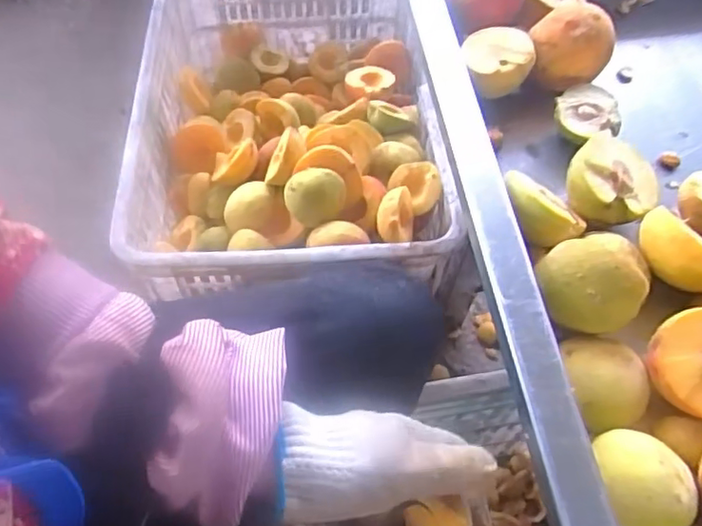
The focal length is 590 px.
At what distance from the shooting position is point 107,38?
1.220 meters

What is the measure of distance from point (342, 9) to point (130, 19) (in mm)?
544

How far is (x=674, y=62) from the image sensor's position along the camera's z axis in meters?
0.536

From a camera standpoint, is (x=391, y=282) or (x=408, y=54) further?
(x=408, y=54)

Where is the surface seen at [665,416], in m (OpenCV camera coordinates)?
(0.186, 0.092, 0.367)

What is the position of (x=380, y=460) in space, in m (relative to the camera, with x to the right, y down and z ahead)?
(0.014, 0.096, 0.281)

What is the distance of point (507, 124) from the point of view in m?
0.507

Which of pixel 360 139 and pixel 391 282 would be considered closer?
pixel 391 282

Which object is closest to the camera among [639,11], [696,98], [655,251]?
[655,251]

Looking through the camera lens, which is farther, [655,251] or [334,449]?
[655,251]

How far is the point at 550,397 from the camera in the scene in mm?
319

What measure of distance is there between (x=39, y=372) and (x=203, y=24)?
0.791 m

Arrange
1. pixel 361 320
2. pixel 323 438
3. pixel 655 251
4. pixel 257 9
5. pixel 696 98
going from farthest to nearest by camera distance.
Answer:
1. pixel 257 9
2. pixel 696 98
3. pixel 655 251
4. pixel 361 320
5. pixel 323 438

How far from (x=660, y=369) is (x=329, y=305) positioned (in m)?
0.193

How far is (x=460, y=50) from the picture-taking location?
19.44 inches

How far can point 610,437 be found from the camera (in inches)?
13.41

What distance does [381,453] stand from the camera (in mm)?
284

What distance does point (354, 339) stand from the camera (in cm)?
34.9

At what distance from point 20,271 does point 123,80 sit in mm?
937

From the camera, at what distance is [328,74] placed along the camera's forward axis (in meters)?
0.877

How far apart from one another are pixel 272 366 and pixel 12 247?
135 mm

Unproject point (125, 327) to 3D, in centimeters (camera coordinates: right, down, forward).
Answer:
(-11.0, 3.1, 27.5)

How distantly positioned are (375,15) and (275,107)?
0.288 meters
